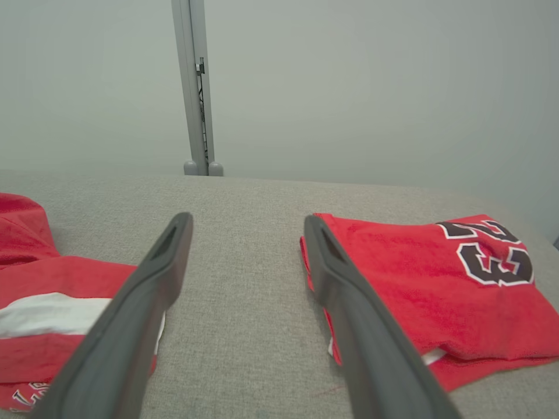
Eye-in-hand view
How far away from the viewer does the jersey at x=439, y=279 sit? Around 25.8 cm.
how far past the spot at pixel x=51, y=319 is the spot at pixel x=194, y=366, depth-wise That's about 3.8 cm.
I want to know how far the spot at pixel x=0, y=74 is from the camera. It's about 63.2 cm away.
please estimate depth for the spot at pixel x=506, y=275 It's 27.5 cm away.
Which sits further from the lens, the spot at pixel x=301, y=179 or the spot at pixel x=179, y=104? The spot at pixel x=301, y=179 is deeper.
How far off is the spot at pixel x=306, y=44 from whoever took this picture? Roughly 59.1 cm.
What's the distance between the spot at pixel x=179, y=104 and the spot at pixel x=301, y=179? It comes to 36.5 cm.
